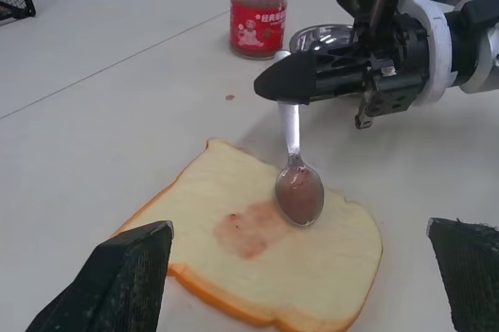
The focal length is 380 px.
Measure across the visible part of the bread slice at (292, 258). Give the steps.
Physical span ≈ 13.9 cm
Endpoints: (156, 196), (367, 292)
Span in pixels = √((367 − 156)² + (292 − 196)²) = 232 px
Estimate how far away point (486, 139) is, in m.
0.340
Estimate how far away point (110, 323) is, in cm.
6.4
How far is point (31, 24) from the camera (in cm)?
41.8
